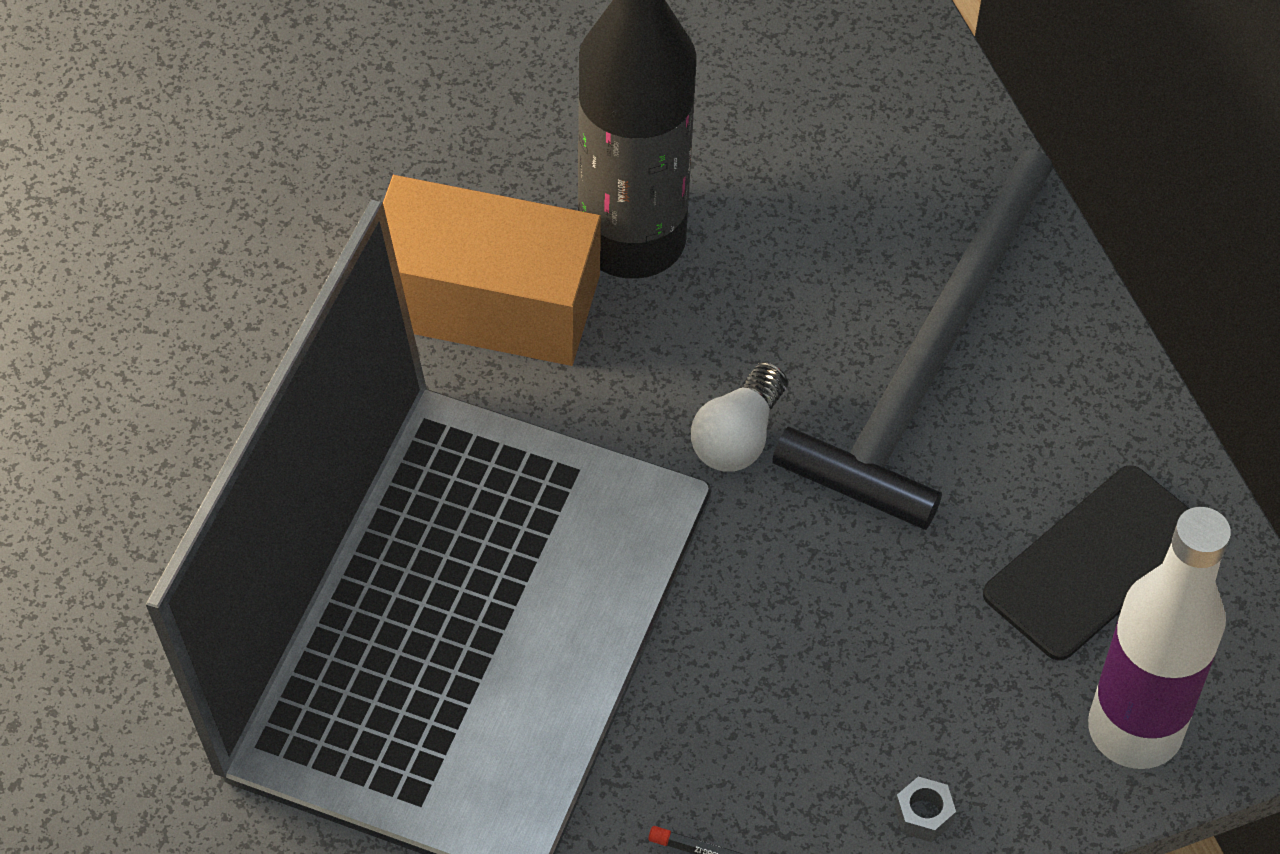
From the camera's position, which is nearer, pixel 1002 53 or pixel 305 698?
pixel 305 698

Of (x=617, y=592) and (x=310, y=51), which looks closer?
(x=617, y=592)

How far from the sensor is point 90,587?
6.068ft

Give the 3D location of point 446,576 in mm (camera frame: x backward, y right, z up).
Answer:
(-1845, -123, -95)

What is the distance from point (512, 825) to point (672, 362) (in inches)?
14.47

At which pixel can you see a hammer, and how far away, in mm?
(918,369), 1929 mm

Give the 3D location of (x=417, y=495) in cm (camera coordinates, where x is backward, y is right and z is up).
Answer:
(-187.9, -14.4, -4.4)

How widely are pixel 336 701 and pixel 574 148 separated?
0.478 metres

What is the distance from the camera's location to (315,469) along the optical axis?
1.779 meters

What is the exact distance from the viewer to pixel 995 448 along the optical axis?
1.925 meters

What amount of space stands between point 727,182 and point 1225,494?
0.415 m

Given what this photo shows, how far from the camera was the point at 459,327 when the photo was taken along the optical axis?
6.390ft

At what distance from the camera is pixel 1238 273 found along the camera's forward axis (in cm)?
234.0

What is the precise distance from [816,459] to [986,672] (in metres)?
0.179

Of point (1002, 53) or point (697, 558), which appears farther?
point (1002, 53)

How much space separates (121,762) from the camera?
1780 millimetres

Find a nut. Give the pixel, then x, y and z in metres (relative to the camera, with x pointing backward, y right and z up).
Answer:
(928, 794), at (-1.770, 0.176, -0.225)

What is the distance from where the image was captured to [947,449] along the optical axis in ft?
6.312

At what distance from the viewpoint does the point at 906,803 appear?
175.7cm
